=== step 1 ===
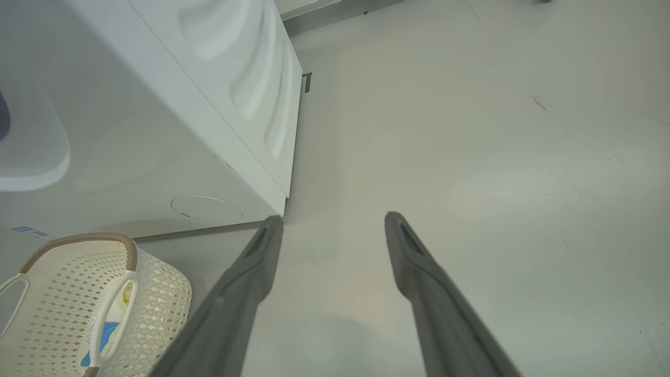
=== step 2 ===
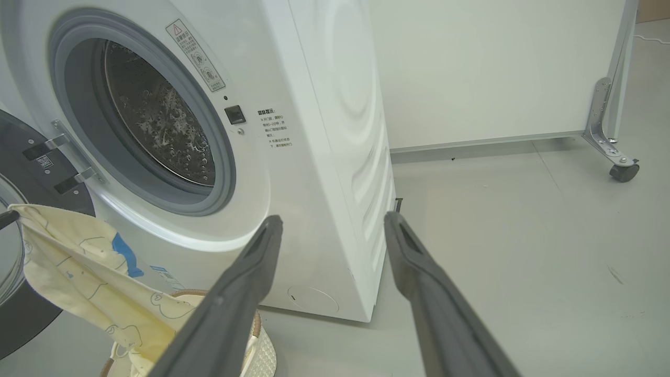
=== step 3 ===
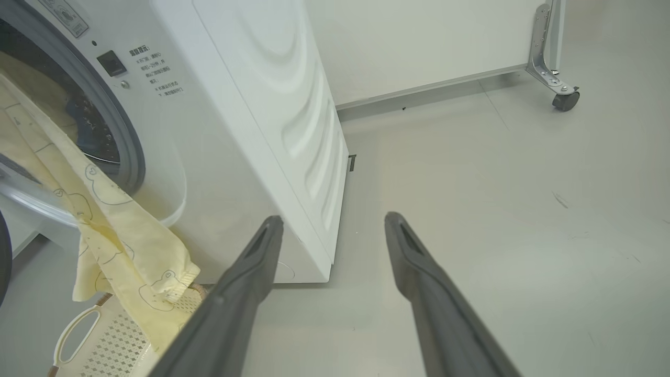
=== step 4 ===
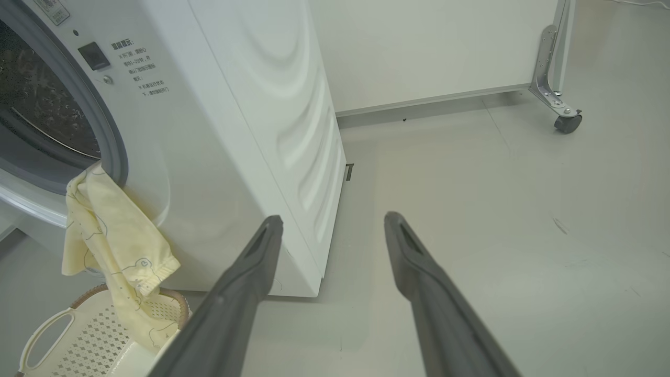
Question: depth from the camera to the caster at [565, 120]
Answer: 721 millimetres

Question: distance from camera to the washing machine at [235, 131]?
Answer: 293 millimetres

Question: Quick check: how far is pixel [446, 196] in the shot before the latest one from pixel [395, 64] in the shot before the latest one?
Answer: 503 millimetres

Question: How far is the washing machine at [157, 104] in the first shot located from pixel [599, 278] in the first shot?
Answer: 567 millimetres

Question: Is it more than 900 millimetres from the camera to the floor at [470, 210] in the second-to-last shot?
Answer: nope

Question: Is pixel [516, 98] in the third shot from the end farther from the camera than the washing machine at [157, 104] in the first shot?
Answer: yep

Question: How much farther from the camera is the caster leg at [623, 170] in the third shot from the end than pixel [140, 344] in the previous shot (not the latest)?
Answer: 128 millimetres

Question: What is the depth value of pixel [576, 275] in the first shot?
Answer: 335 millimetres

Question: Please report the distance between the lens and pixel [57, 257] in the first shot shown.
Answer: 462 millimetres

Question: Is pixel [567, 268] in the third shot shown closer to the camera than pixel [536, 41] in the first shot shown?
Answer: yep

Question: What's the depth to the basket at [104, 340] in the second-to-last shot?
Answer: 518 millimetres

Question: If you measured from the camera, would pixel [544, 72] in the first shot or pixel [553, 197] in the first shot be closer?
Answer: pixel [553, 197] in the first shot

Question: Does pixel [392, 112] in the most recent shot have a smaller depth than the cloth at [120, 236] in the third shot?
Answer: nope

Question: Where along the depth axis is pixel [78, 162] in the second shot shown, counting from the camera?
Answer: 501 millimetres

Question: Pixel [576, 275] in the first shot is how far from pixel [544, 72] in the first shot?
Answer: 427 millimetres

